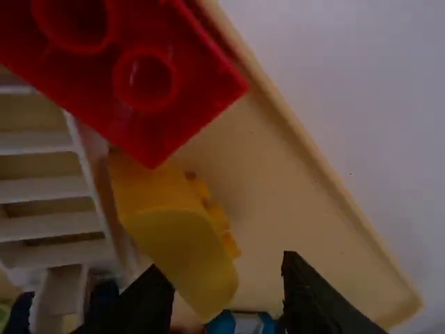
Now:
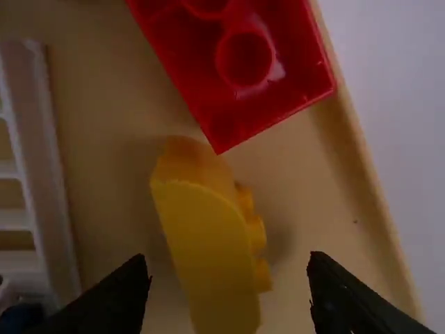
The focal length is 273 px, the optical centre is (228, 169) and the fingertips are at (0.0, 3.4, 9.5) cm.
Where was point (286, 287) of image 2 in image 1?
[251, 238]
